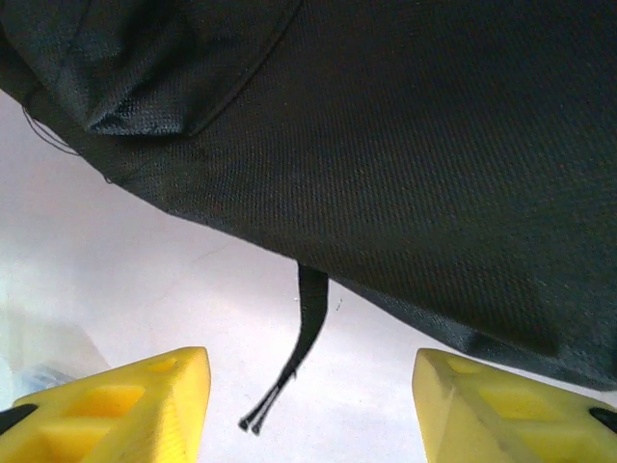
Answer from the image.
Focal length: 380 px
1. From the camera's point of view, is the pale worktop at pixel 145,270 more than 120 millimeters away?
yes
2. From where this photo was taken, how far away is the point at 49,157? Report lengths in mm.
Maybe 299 millimeters.
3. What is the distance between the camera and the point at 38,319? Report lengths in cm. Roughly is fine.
31 centimeters, roughly.
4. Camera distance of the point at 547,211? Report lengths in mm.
Close to 105 millimeters.
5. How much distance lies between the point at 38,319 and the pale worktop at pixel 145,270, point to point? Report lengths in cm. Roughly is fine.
The distance is about 14 centimeters.
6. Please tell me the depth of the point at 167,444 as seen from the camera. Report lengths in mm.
It's 69 millimeters away.
